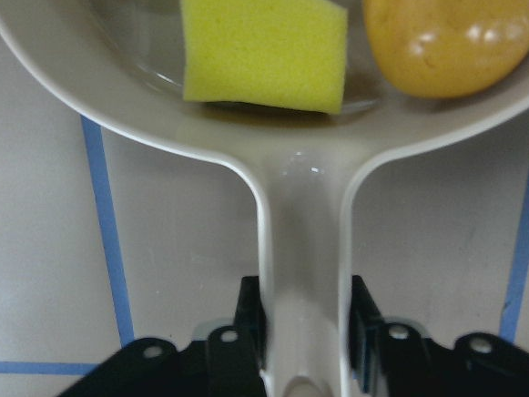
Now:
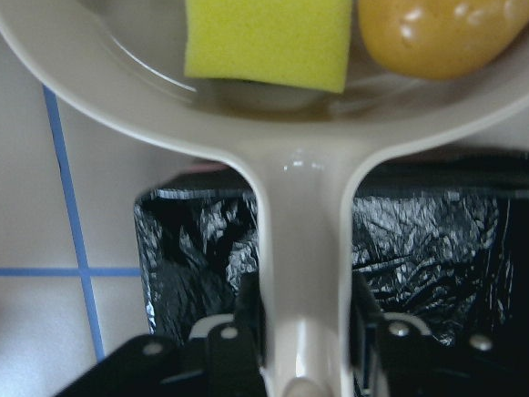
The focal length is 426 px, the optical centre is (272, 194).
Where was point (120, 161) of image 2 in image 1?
out of view
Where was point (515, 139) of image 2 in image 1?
out of view
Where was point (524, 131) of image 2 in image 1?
out of view
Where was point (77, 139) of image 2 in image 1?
out of view
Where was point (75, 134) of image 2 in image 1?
out of view
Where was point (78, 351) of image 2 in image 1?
out of view
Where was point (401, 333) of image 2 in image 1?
on the gripper
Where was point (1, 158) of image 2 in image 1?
out of view
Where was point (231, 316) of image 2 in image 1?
on the gripper
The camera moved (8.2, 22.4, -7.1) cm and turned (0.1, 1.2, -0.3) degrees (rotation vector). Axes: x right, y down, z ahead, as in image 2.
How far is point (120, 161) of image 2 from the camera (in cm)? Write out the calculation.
Match in image 1: out of view, so can't triangulate
Depth by eye: about 37.0 cm
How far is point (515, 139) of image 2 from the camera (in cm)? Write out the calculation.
Match in image 1: out of view, so can't triangulate
Depth by eye: about 36.5 cm
